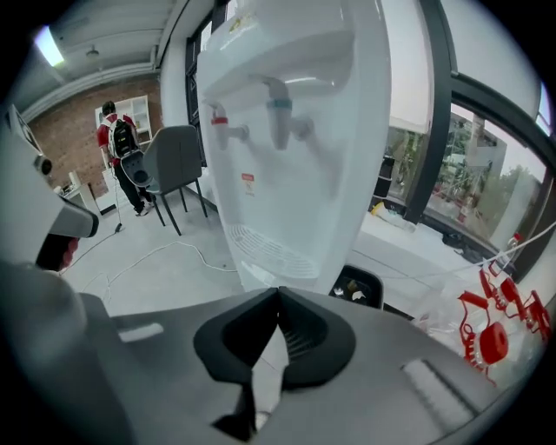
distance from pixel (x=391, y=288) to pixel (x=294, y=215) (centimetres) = 57
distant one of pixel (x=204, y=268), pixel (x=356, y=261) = pixel (x=204, y=268)
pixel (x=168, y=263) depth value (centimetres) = 76
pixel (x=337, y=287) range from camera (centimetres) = 47
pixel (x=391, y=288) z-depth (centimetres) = 40
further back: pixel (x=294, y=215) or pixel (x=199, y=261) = pixel (x=199, y=261)
